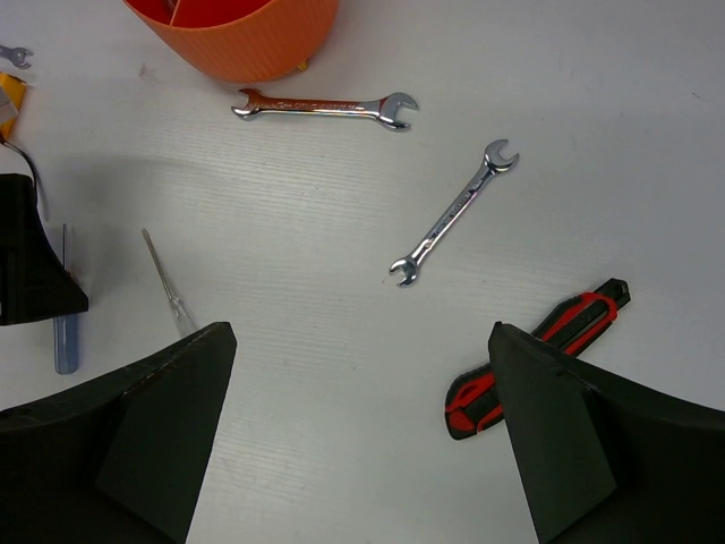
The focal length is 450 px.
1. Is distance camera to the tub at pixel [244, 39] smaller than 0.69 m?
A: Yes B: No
A
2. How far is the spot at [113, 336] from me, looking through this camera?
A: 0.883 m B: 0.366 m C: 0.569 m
B
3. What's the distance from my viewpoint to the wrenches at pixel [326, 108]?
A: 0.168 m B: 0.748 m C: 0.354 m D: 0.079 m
C
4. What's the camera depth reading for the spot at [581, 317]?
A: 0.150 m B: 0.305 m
B
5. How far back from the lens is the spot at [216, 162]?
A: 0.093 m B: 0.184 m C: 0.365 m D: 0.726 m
C
